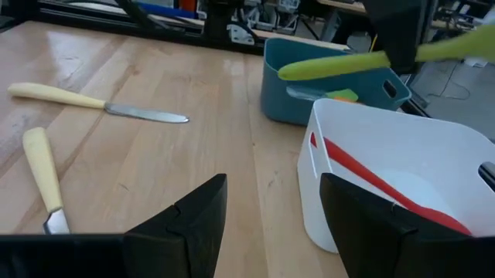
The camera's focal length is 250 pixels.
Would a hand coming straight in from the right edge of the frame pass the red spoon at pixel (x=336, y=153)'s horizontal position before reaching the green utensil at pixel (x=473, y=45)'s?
No
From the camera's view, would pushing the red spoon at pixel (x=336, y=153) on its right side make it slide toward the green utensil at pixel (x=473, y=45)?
No
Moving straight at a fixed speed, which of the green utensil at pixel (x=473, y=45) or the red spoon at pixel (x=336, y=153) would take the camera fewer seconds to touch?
The green utensil
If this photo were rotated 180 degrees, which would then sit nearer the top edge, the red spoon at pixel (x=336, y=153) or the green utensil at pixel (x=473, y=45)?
The red spoon
